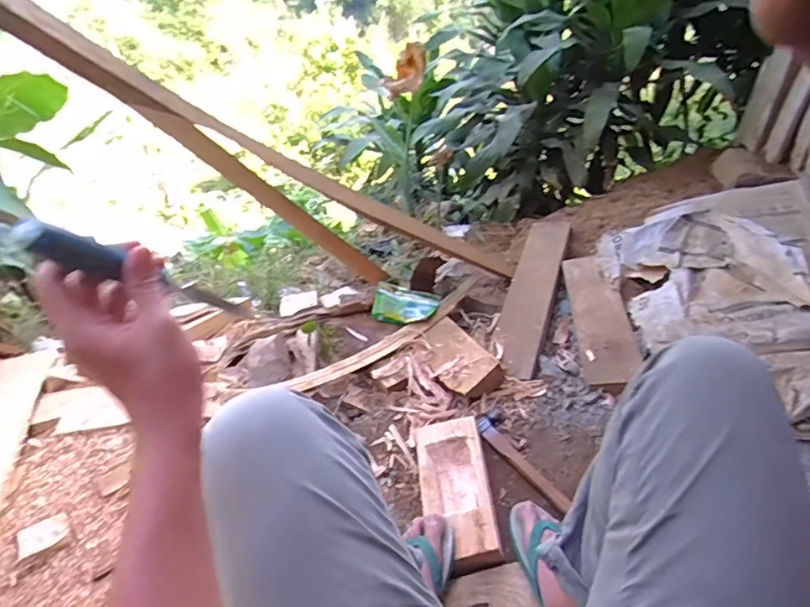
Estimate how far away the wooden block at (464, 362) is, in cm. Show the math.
Edges: (426, 332), (492, 390)
Real size ≈ 20.8 cm
Size in the image = sqrt((492 - 426)^2 + (390 - 332)^2) = 88 px
Focal length ≈ 500 px
Depth = focal length * real size / size in the image = 500 * 20.8 / 88 = 118.2 cm
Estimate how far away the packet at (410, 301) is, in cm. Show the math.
Edges: (375, 294), (436, 310)
Real size ≈ 17.2 cm
Size in the image = sqrt((436 - 375)^2 + (310 - 294)^2) = 63 px
Depth = focal length * real size / size in the image = 500 * 17.2 / 63 = 136.5 cm
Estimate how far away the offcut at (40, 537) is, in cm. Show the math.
Edges: (17, 547), (69, 524)
Real size ≈ 9.8 cm
Size in the image = sqrt((69 - 17)^2 + (547 - 524)^2) = 57 px
Depth = focal length * real size / size in the image = 500 * 9.8 / 57 = 86.0 cm
